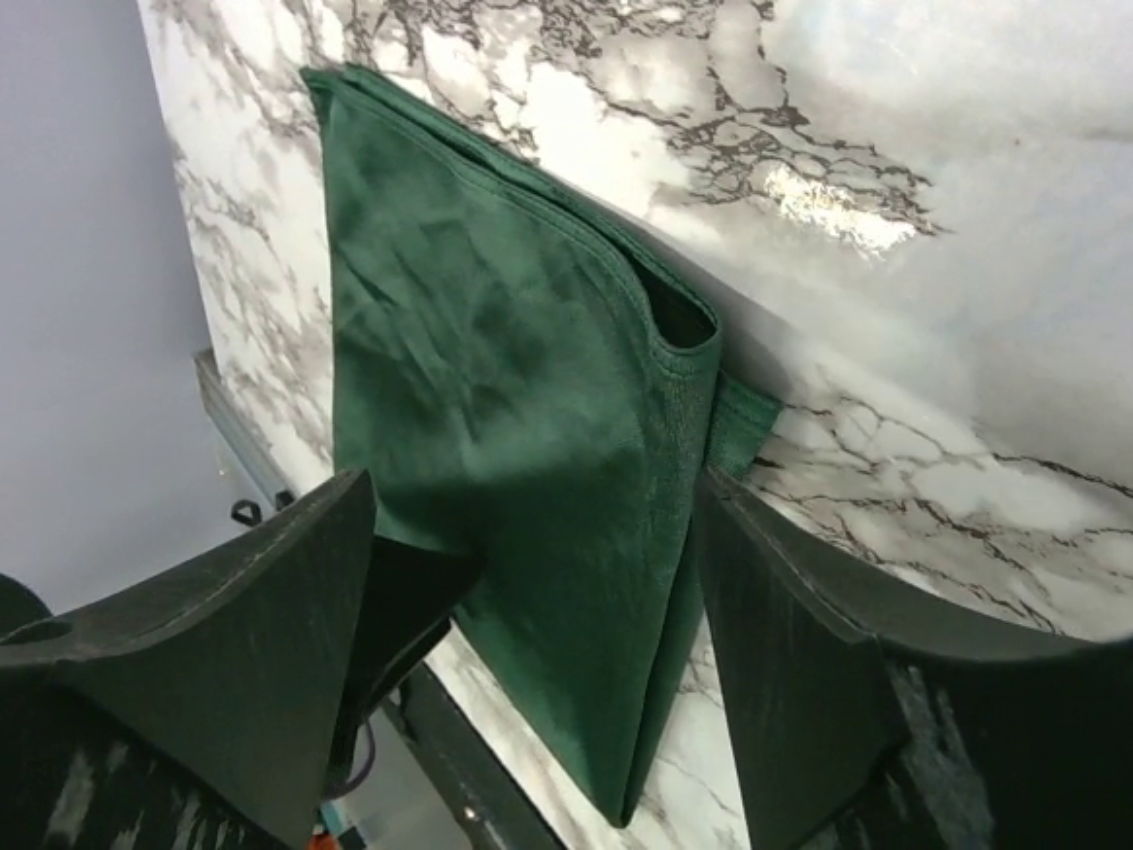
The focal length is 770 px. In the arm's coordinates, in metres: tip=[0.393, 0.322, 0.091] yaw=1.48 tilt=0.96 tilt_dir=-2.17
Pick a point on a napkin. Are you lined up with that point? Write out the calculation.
Napkin: pixel (498, 403)
Spot straight below the gripper: (758, 384)
Error right in the picture ≈ -0.113 m
Error up in the picture ≈ -0.050 m
Picture right, in the arm's axes = (cos(yaw), sin(yaw)) = (cos(1.48), sin(1.48)) = (0.091, 0.996)
Picture up, in the arm's axes = (-sin(yaw), cos(yaw)) = (-0.996, 0.091)
Move = error right * picture right + error up * picture up = -0.113 * (0.091, 0.996) + (-0.050) * (-0.996, 0.091) = (0.040, -0.117) m
Target = tip + move = (0.393, 0.322) + (0.040, -0.117) = (0.433, 0.205) m
Distance to move = sqrt(0.040^2 + (-0.117)^2) = 0.124 m
Lined up (within 0.02 m)? 0.124 >= 0.02, so no
